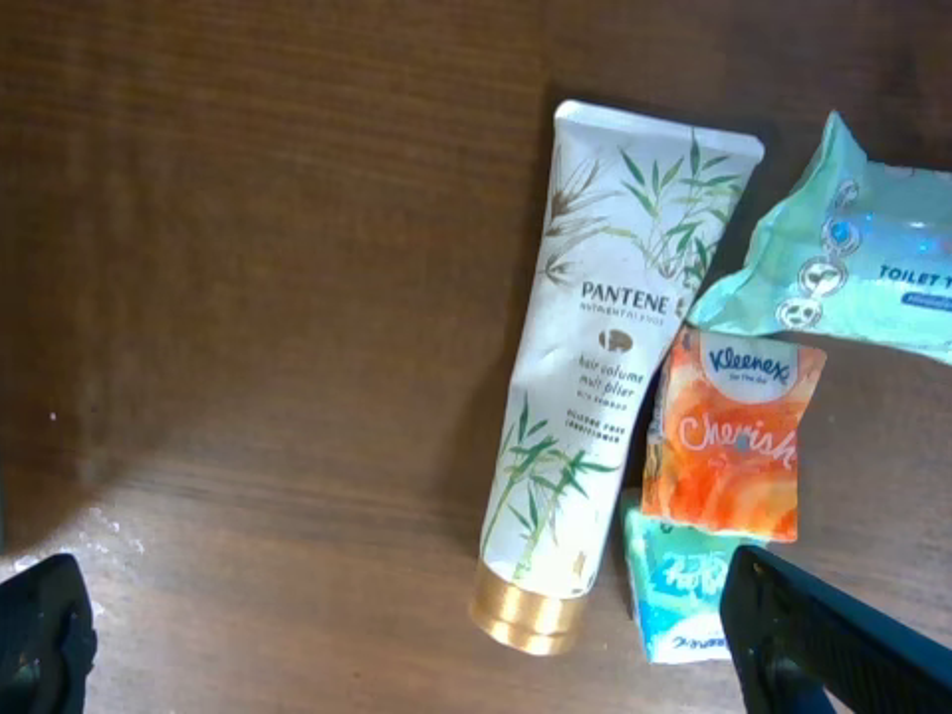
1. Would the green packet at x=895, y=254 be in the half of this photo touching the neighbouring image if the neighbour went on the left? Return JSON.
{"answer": "no"}
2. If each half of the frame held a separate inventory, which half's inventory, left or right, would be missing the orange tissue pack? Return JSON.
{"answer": "left"}
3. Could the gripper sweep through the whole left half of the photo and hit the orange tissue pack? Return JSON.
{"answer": "no"}
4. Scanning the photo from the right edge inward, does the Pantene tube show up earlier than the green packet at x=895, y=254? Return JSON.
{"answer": "no"}
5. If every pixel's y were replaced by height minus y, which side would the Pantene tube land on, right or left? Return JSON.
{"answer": "right"}
